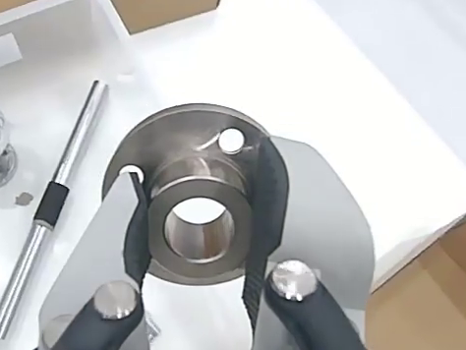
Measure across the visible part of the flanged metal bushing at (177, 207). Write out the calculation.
True size ≈ 5.1 cm
Opposite edges: (167, 280), (192, 104)
Size in pixels = √((192 - 167)² + (280 - 104)²) = 178 px
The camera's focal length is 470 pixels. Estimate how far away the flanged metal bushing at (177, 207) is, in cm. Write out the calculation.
Distance = focal length × true size / size in pixels = 470 × 5.1 / 178 = 13.5 cm
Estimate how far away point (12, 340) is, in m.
0.333
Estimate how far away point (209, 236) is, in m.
0.136
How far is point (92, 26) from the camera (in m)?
0.380
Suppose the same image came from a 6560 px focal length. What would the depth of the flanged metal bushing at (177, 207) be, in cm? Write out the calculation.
Distance = focal length × true size / size in pixels = 6560 × 5.1 / 178 = 188.0 cm
